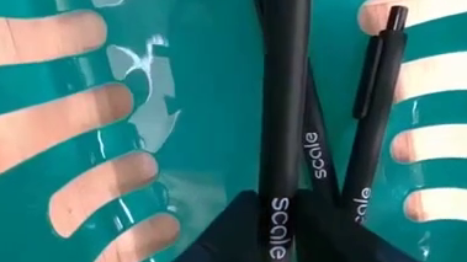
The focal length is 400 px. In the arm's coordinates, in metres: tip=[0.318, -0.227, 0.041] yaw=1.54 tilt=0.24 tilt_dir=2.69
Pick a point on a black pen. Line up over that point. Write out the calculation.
Black pen: pixel (280, 101)
Spot straight below the gripper: (280, 205)
Gap right in the picture ≈ -0.004 m
Gap up in the picture ≈ 0.029 m
Picture right, in the arm's axes = (cos(yaw), sin(yaw)) = (cos(1.54), sin(1.54)) = (0.031, 1.000)
Picture up, in the arm's axes = (-sin(yaw), cos(yaw)) = (-1.000, 0.031)
Move = gap right · picture right + gap up · picture up = -0.004 · (0.031, 1.000) + 0.029 · (-1.000, 0.031) = (-0.029, -0.003) m
New position = tip + move = (0.318, -0.227) + (-0.029, -0.003) = (0.289, -0.230) m
Length of the move = √((-0.029)² + (-0.003)²) = 0.029 m
Already lined up (within 0.02 m)? 0.029 ≥ 0.02, so no
